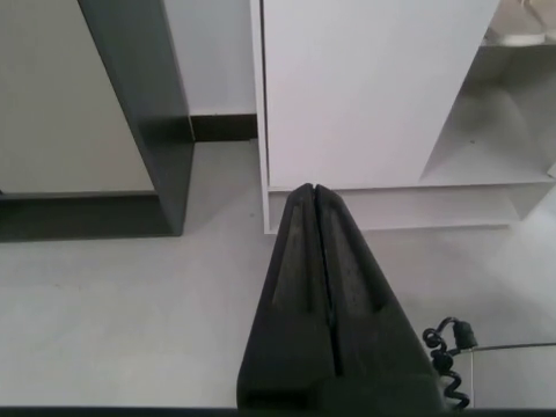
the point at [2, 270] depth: 0.693 metres
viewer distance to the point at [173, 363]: 0.595 metres
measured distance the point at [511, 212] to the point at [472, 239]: 0.092 metres
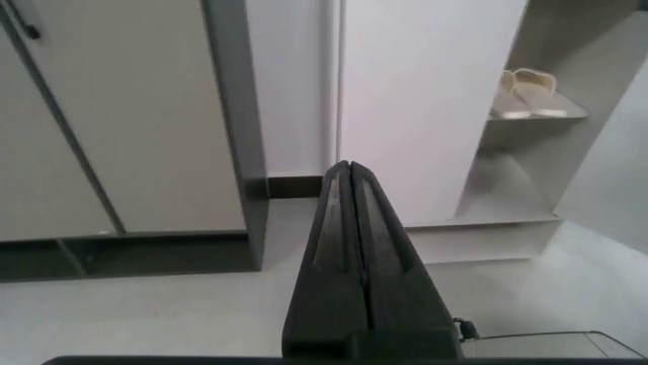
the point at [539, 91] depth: 0.651 metres
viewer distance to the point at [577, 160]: 0.640 metres
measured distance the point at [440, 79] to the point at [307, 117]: 0.391 metres
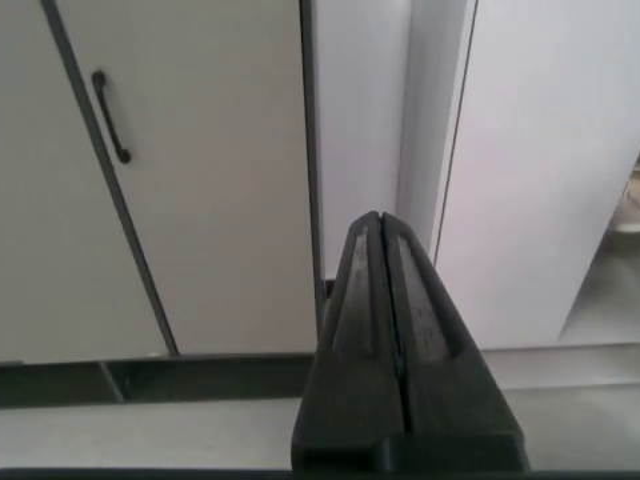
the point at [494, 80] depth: 0.498 metres
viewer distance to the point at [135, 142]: 0.536 metres
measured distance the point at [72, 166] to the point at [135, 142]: 0.089 metres
